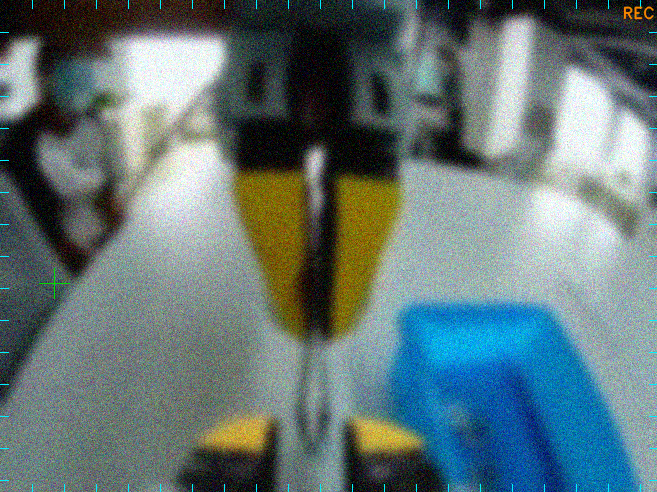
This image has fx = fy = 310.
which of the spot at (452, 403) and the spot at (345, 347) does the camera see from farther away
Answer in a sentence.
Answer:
When the spot at (452, 403) and the spot at (345, 347) are compared by camera distance, the farther is the spot at (345, 347).
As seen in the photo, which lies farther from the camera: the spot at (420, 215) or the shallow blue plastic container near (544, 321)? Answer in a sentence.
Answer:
Of the spot at (420, 215) and the shallow blue plastic container near (544, 321), the one with the larger depth is the spot at (420, 215).
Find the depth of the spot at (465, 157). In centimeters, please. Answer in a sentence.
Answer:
From the viewpoint of this photo, the spot at (465, 157) is 212.0 cm away.
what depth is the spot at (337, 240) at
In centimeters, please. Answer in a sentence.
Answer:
Relative to the camera, the spot at (337, 240) sits at a depth of 8.3 cm.
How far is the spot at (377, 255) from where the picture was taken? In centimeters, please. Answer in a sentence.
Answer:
The estimated depth of the spot at (377, 255) from the camera is 8.4 cm.
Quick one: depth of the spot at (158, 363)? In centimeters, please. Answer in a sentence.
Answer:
The depth at the spot at (158, 363) is 16.8 cm.
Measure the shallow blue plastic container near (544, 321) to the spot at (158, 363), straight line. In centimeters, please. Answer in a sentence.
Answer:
Measured point to point, the shallow blue plastic container near (544, 321) and the spot at (158, 363) are 26.8 cm apart.
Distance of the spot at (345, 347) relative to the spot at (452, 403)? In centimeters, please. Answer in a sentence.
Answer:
In the real scene, the spot at (452, 403) and the spot at (345, 347) are separated by 8.2 cm, point to point.
